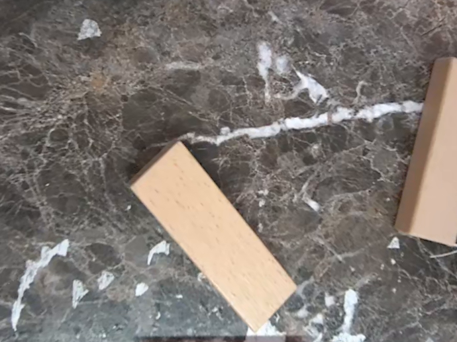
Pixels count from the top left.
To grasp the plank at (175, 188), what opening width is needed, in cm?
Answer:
About 2.9 cm, judging by the image.
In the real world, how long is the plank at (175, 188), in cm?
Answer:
My estimate is 9.1 cm.
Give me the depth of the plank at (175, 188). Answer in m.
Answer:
0.200 m, roughly.
